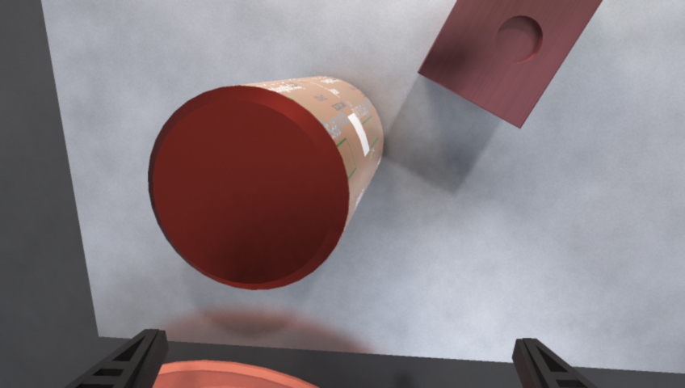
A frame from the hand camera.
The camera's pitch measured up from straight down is 17°.
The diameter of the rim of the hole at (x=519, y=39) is 0.016m.
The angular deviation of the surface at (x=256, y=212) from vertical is 90°.
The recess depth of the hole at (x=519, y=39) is 0.007m.
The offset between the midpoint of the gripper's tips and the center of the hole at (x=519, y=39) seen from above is 0.100m.
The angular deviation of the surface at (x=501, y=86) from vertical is 90°.
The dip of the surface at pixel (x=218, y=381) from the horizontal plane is 30°.
